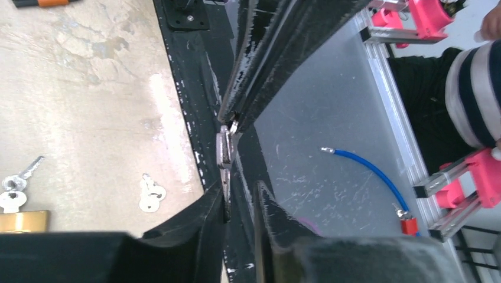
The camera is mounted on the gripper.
Can you tell me whether moving the gripper 12 cm forward would bring its fingertips beyond the small silver key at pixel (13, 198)? Return a boolean. True
Please say which way the brass padlock must be moved horizontally for it to be centred in this photo. Right.
Would the small silver key need to be moved right to sit directly in line with the unmoving gripper? Return a boolean. True
i'm wondering: would 4.3 cm forward leave the fingertips short of the brass padlock? Return a boolean. False
